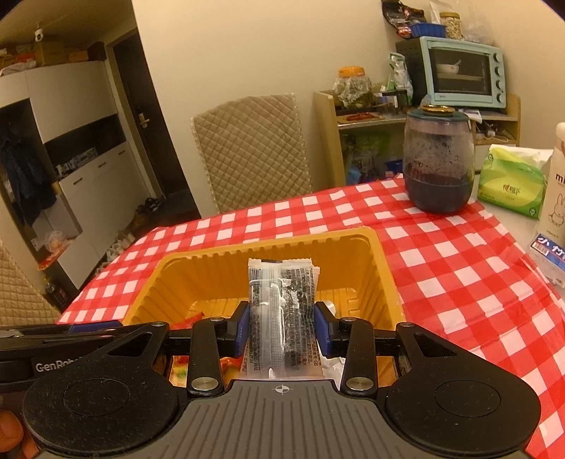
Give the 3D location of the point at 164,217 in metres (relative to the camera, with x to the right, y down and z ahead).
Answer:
(-1.268, -0.285, 2.632)

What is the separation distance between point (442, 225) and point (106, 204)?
265.9cm

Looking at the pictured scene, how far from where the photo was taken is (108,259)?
200.3cm

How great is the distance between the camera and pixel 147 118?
2533 mm

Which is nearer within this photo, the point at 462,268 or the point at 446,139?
the point at 462,268

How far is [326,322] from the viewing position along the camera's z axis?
10.5cm

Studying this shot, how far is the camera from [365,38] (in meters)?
0.911

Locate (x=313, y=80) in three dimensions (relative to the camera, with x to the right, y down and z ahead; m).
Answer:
(0.143, -0.751, 1.044)

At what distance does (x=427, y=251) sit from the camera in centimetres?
31.9

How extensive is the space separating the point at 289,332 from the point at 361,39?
4.351 ft

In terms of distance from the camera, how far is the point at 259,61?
1.001 metres

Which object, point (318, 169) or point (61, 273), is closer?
point (318, 169)

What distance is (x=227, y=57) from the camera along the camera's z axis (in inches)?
38.71

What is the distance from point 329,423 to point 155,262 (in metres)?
0.475

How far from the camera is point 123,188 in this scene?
2.411 m

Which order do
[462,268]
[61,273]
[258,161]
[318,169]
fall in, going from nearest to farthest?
[462,268]
[258,161]
[318,169]
[61,273]

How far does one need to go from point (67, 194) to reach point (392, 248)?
236.2 centimetres
